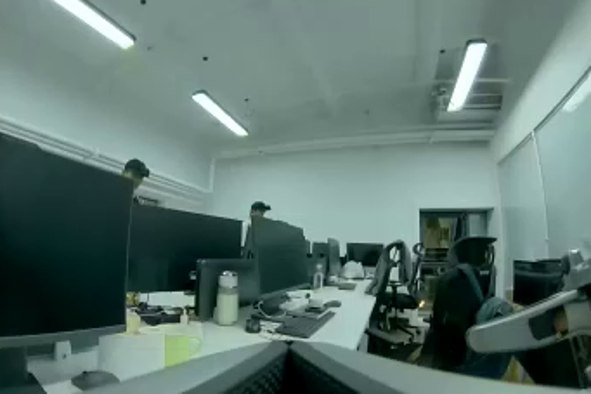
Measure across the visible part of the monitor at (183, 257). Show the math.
Real size ≈ 35.8 cm
Endpoints: (181, 289), (187, 211)
Apparent size = √((187 - 181)² + (289 - 211)²) = 78 px
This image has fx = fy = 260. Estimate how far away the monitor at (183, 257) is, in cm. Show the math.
Distance from the camera = focal length × real size / apparent size = 260 × 35.8 / 78 = 119.3 cm
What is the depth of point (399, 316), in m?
3.616
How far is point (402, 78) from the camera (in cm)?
343.5
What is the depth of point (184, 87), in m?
3.781
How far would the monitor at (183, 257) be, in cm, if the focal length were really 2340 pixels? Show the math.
Distance from the camera = focal length × real size / apparent size = 2340 × 35.8 / 78 = 1074.0 cm
